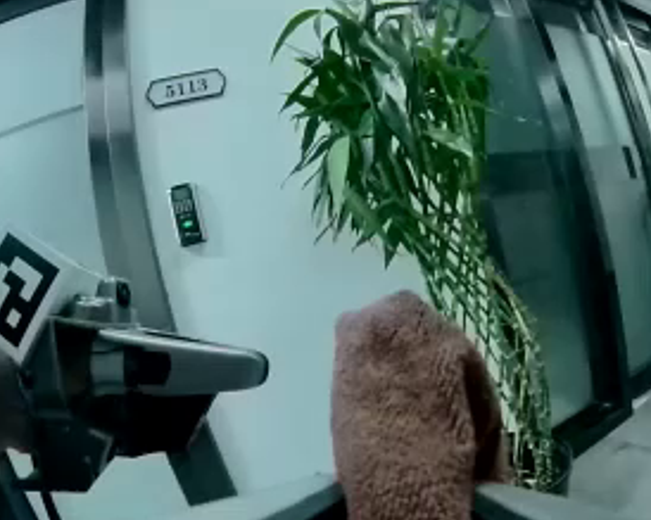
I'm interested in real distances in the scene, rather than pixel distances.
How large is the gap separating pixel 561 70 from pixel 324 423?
2.123 m

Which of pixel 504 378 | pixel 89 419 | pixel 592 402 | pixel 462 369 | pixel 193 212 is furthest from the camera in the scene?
pixel 592 402

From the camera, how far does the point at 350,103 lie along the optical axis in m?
0.833

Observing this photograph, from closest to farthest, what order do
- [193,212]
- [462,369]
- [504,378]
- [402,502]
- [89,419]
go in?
[402,502]
[462,369]
[89,419]
[504,378]
[193,212]

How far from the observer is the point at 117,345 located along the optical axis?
0.639 ft

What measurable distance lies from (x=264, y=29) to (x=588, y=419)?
226.9cm

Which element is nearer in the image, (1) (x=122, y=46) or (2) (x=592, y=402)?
(1) (x=122, y=46)

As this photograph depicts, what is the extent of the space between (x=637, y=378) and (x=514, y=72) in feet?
6.026

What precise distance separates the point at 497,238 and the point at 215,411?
48.09 inches

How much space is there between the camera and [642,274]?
1579 mm

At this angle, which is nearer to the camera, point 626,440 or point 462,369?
point 462,369

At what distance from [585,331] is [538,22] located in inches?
64.11

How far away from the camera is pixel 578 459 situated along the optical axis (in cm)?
124.8

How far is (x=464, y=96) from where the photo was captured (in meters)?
0.822

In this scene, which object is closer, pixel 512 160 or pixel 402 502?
pixel 402 502

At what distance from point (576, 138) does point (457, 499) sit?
1917mm

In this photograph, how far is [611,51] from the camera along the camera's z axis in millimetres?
1681

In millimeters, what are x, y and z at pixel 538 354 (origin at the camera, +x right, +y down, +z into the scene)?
(522, 234, 767)

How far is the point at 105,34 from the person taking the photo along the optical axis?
3.776 ft

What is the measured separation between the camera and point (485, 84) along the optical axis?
84.6 cm

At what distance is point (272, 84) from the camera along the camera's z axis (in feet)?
4.023

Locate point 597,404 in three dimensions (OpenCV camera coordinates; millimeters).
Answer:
(1417, 764, 1459)

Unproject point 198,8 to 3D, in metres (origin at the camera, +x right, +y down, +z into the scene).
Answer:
(-0.502, -0.931, 1.219)
